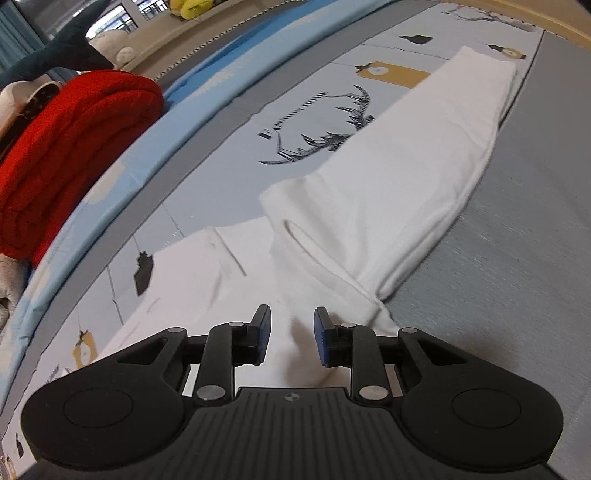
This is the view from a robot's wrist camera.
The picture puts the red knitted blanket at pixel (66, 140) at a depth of 403 millimeters.
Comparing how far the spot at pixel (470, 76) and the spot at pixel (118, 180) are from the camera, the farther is the spot at pixel (118, 180).
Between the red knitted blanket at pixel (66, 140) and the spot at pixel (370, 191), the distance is 596 millimeters.
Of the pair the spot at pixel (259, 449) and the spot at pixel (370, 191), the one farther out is the spot at pixel (370, 191).
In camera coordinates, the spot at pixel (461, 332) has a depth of 160 millimeters.
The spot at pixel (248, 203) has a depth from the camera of 297 millimeters.
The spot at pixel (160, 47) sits 775 millimeters from the camera.
